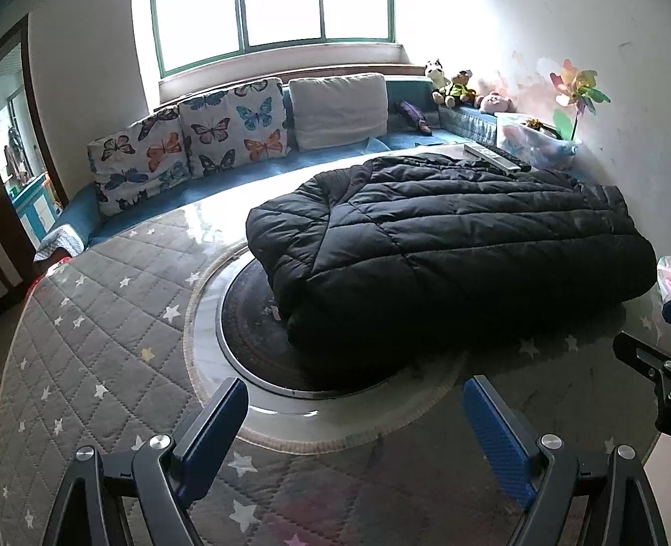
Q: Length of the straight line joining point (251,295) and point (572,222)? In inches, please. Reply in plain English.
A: distance from point (251,295) to point (572,222) is roughly 17.4 inches
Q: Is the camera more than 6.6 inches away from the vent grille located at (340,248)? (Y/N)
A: The camera can't see the vent grille from here.
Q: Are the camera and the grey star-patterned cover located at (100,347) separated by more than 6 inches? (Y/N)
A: Y
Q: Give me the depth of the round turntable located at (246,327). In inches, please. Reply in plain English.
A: From the viewpoint of this photo, the round turntable located at (246,327) is 14.1 inches away.
